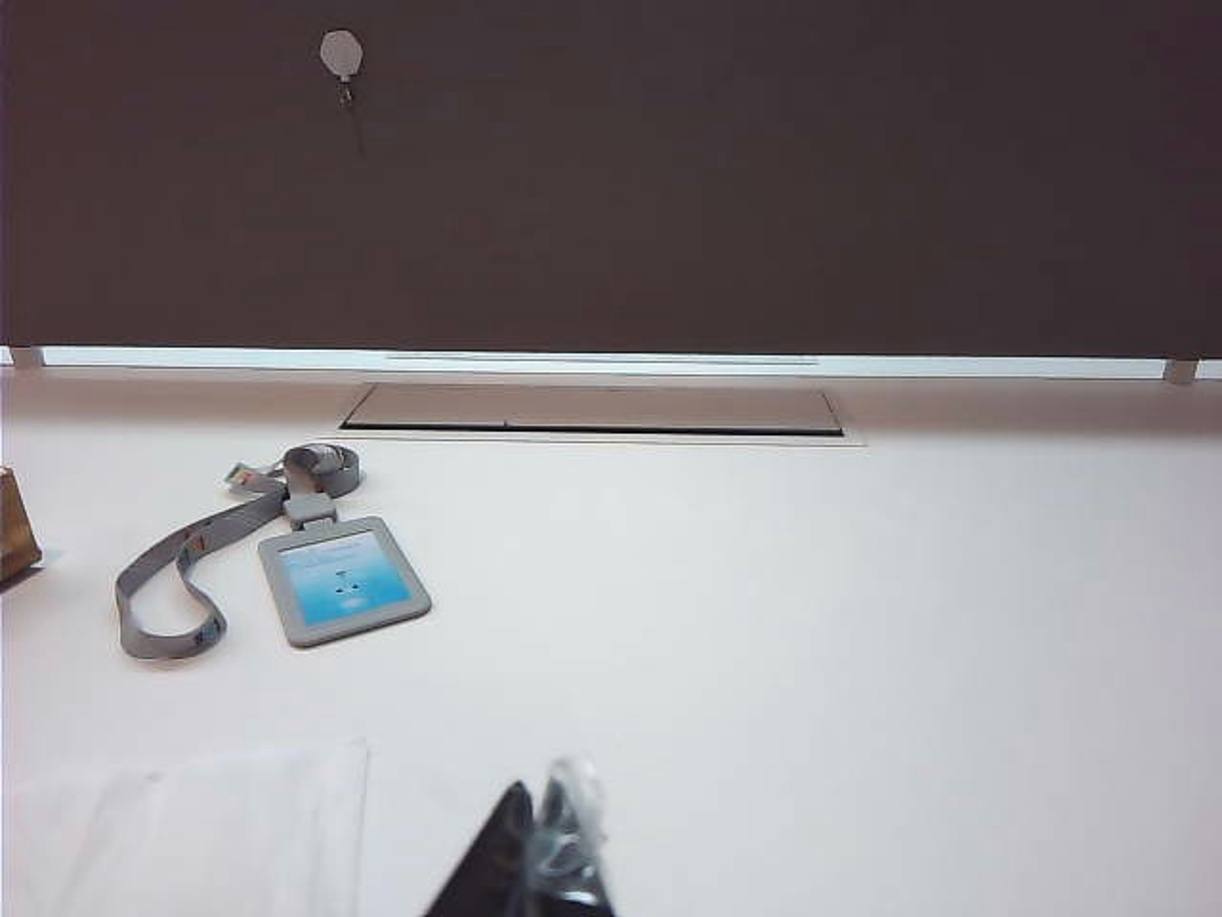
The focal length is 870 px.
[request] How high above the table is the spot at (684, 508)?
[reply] It's 0.0 cm up.
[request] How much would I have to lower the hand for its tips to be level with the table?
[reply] I'd estimate 17.6 cm.
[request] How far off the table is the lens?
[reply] It's 24.9 cm up.
